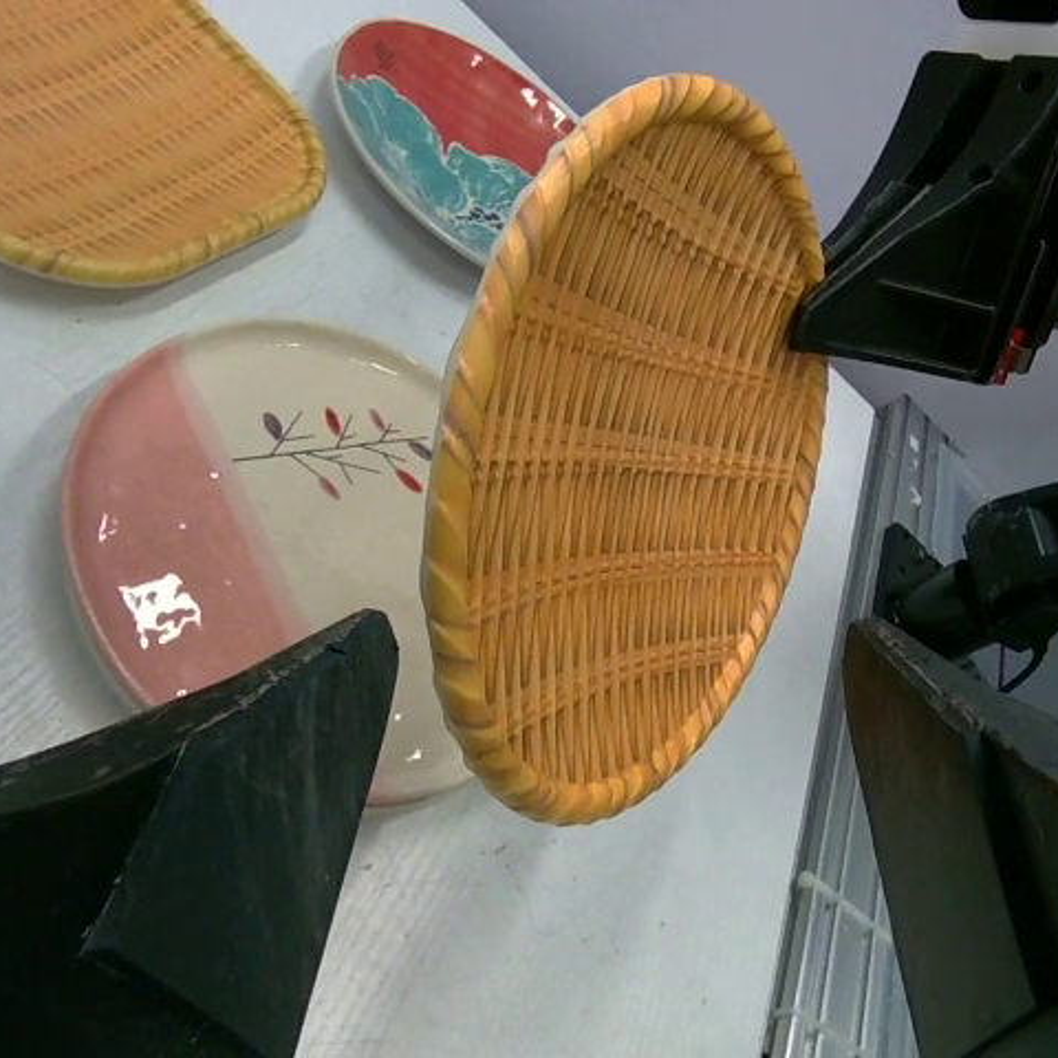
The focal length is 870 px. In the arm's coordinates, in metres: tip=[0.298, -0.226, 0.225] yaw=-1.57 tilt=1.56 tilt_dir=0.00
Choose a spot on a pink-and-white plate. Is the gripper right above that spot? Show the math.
Pink-and-white plate: pixel (247, 472)
Spot straight below the gripper: (504, 710)
Offset right in the image ≈ -0.046 m
Offset up in the image ≈ 0.148 m
Image right, in the arm's axes = (cos(yaw), sin(yaw)) = (cos(-1.57), sin(-1.57)) = (0.001, -1.000)
Image up, in the arm's axes = (-sin(yaw), cos(yaw)) = (1.000, 0.001)
Move = offset right × image right + offset up × image up = -0.046 × (0.001, -1.000) + 0.148 × (1.000, 0.001) = (0.148, 0.046) m
New position = tip + move = (0.298, -0.226) + (0.148, 0.046) = (0.446, -0.180) m
Distance to move = √(0.148² + 0.046²) = 0.155 m
Lined up (within 0.02 m)? 0.155 ≥ 0.02, so no
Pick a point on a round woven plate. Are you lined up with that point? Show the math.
Round woven plate: pixel (624, 468)
Spot straight below the gripper: (504, 710)
Offset right in the image ≈ 0.018 m
Offset up in the image ≈ 0.067 m
Image right, in the arm's axes = (cos(yaw), sin(yaw)) = (cos(-1.57), sin(-1.57)) = (0.001, -1.000)
Image up, in the arm's axes = (-sin(yaw), cos(yaw)) = (1.000, 0.001)
Move = offset right × image right + offset up × image up = 0.018 × (0.001, -1.000) + 0.067 × (1.000, 0.001) = (0.067, -0.018) m
New position = tip + move = (0.298, -0.226) + (0.067, -0.018) = (0.365, -0.244) m
Distance to move = √(0.067² + (-0.018)²) = 0.069 m
Lined up (within 0.02 m)? 0.069 ≥ 0.02, so no
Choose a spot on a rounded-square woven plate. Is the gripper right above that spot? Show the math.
Rounded-square woven plate: pixel (128, 148)
Spot straight below the gripper: (504, 710)
Offset right in the image ≈ -0.142 m
Offset up in the image ≈ 0.292 m
Image right, in the arm's axes = (cos(yaw), sin(yaw)) = (cos(-1.57), sin(-1.57)) = (0.001, -1.000)
Image up, in the arm's axes = (-sin(yaw), cos(yaw)) = (1.000, 0.001)
Move = offset right × image right + offset up × image up = -0.142 × (0.001, -1.000) + 0.292 × (1.000, 0.001) = (0.292, 0.142) m
New position = tip + move = (0.298, -0.226) + (0.292, 0.142) = (0.590, -0.084) m
Distance to move = √(0.292² + 0.142²) = 0.325 m
Lined up (within 0.02 m)? 0.325 ≥ 0.02, so no
